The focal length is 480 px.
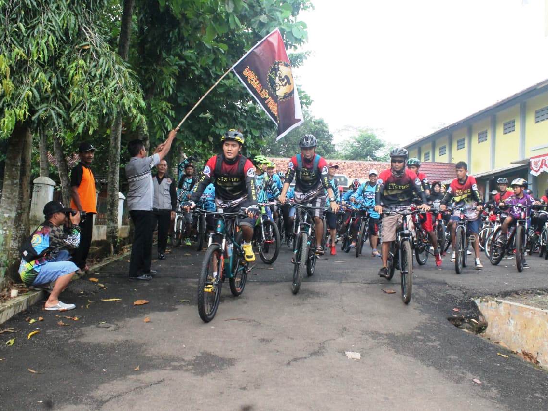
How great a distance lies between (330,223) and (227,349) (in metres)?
5.54

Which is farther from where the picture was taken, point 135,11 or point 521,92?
point 521,92

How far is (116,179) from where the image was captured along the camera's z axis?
917 cm

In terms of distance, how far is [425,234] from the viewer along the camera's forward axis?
9.06 meters

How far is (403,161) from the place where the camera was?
7.09 meters

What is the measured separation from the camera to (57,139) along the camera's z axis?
26.8 ft

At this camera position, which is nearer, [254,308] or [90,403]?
[90,403]

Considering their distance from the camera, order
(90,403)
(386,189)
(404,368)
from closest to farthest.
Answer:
1. (90,403)
2. (404,368)
3. (386,189)

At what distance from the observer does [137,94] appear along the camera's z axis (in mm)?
5234

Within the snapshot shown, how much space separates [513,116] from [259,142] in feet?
52.0

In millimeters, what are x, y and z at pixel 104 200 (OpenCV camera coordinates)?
(-4567, -124, 12891)

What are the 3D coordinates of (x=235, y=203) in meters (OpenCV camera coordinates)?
(-0.46, -0.02, 5.69)

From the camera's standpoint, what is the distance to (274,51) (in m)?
8.43

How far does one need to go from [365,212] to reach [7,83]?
26.3ft

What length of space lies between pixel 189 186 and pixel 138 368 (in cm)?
720

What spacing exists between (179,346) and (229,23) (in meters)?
4.81

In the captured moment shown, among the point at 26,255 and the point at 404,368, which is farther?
the point at 26,255

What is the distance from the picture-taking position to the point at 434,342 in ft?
15.2

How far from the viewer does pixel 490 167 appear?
25.5 metres

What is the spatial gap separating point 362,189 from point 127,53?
5.76m

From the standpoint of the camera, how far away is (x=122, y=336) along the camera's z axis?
4.40 meters

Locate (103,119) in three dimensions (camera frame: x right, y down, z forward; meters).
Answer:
(-1.91, -0.96, 5.37)

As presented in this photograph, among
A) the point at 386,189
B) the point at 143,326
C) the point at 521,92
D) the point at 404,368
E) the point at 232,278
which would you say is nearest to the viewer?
the point at 404,368
